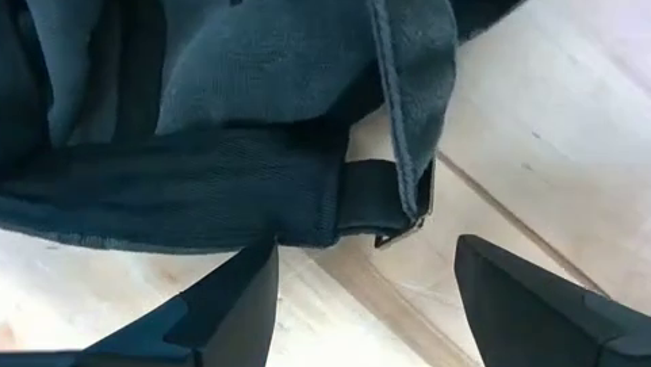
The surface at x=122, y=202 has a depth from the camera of 4.7 inches.
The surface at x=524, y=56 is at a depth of 4.2 inches.
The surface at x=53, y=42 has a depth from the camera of 4.8 inches.
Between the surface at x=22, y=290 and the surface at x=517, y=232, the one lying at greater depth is the surface at x=22, y=290.
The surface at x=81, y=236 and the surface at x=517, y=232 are 4.5 inches apart.
